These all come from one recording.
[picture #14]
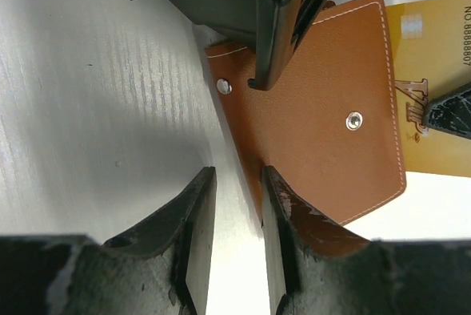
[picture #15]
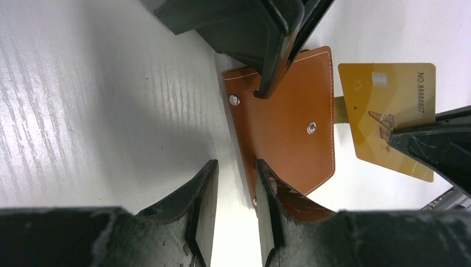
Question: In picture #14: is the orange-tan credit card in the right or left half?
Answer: Right

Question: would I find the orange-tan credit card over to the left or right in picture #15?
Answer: Right

